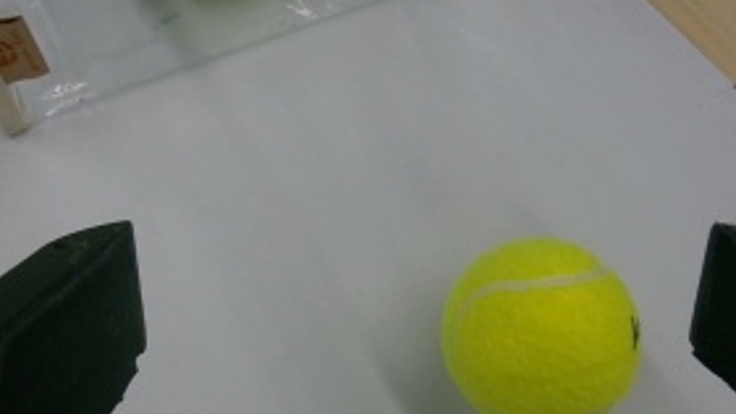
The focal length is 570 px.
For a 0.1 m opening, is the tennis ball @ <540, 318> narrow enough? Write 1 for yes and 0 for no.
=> 1
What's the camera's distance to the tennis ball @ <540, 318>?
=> It's about 17 cm away.
